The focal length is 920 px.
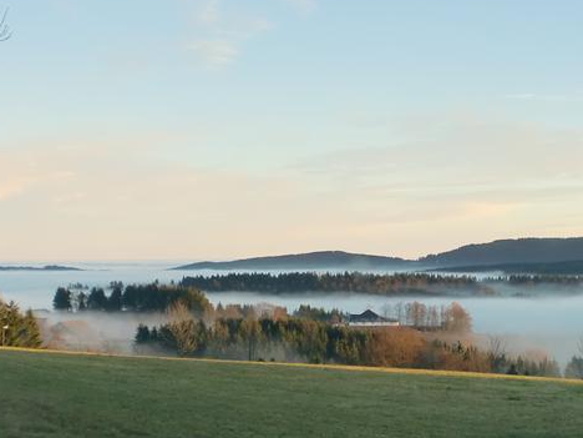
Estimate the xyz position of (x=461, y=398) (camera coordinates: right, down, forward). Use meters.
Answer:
(4.64, 4.91, 24.72)

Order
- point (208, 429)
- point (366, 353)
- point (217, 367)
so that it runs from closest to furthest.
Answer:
point (208, 429) → point (217, 367) → point (366, 353)

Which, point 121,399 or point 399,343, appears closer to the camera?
point 121,399

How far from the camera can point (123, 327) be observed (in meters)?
78.8

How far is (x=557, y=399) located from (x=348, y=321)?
4883 cm

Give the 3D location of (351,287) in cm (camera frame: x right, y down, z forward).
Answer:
(461, 523, 6973)

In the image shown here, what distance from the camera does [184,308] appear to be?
7717 centimetres

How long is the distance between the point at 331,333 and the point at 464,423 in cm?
5342

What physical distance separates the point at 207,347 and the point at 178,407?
174 feet

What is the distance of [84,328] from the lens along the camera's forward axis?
256 ft

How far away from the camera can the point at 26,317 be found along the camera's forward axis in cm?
7377

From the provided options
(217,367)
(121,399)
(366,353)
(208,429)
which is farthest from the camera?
(366,353)

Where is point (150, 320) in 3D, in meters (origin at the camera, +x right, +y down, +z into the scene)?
(-11.70, 8.50, 78.44)

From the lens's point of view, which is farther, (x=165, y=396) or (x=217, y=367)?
(x=217, y=367)

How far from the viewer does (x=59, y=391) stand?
2097 cm

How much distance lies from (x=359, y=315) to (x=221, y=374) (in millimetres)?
45532

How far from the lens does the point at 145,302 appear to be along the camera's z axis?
8084 cm

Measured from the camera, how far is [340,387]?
25913mm

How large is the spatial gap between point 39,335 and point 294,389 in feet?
178

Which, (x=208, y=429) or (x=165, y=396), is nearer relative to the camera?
(x=208, y=429)

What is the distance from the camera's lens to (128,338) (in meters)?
75.7

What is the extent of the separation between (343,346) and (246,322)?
11203 millimetres

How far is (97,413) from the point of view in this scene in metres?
18.3
